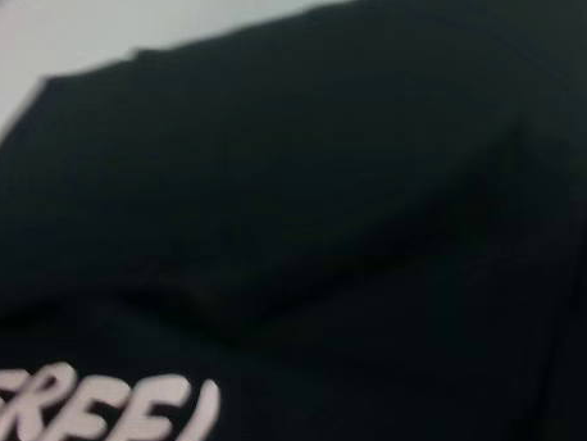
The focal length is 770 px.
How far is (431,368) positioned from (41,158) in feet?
1.376

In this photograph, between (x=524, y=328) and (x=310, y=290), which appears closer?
(x=524, y=328)

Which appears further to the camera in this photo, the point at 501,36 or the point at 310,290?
the point at 501,36

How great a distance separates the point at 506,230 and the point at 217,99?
0.283 meters

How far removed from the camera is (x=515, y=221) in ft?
1.160

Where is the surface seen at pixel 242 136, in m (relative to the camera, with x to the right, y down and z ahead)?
(-0.033, -0.056, 0.518)

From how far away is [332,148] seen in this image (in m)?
0.462

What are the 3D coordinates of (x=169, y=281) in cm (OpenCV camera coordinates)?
(-6.9, 3.4, 43.8)

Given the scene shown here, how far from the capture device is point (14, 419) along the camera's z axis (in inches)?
16.05

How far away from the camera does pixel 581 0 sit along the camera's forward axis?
453mm

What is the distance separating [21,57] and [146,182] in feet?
1.238

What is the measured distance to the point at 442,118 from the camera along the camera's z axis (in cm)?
43.4

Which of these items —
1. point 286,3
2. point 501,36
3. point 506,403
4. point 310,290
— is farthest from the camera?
point 286,3

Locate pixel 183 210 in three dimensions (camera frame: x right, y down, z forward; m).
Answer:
(-0.068, -0.006, 0.486)

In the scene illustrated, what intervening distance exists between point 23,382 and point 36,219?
0.166m

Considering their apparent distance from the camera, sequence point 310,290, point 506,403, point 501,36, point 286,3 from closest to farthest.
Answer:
1. point 506,403
2. point 310,290
3. point 501,36
4. point 286,3

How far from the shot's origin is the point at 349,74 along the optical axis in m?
0.511

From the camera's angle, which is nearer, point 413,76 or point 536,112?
point 536,112

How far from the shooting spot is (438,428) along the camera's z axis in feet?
0.968

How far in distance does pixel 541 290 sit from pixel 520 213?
0.049 meters

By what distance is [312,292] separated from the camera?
38.0 centimetres

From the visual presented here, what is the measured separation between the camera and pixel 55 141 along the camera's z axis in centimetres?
64.2

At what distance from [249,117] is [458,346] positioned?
0.872 ft
